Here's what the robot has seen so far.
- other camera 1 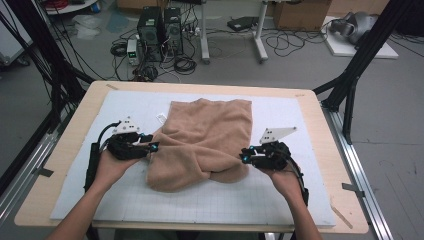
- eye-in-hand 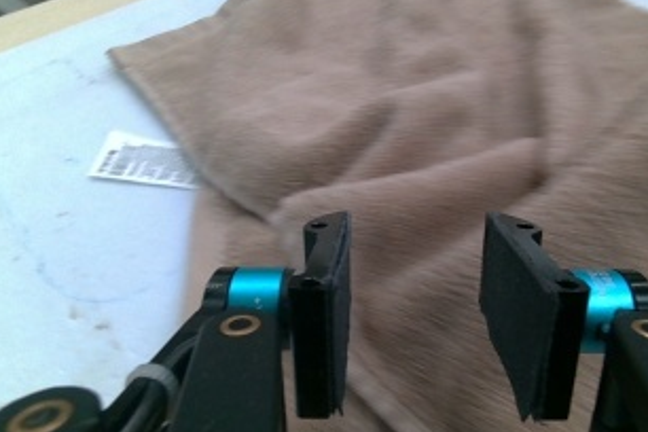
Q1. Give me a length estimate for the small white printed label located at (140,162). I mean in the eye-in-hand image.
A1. 1.8 inches

